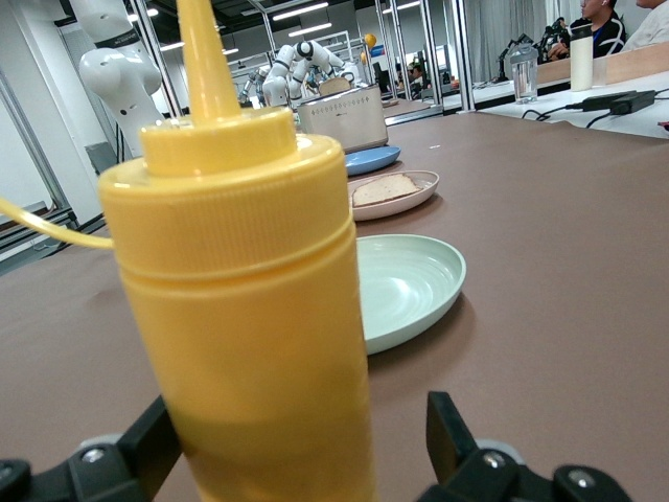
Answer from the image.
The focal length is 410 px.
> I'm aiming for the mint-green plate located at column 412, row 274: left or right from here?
Right, no doubt.
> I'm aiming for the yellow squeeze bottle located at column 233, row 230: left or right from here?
Left, no doubt.
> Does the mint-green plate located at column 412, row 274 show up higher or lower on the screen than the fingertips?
In the camera image, the mint-green plate located at column 412, row 274 appears higher than the fingertips.
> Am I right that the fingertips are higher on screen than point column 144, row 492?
Yes.
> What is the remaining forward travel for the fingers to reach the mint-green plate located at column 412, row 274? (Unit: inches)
The mint-green plate located at column 412, row 274 is 8.5 in ahead.
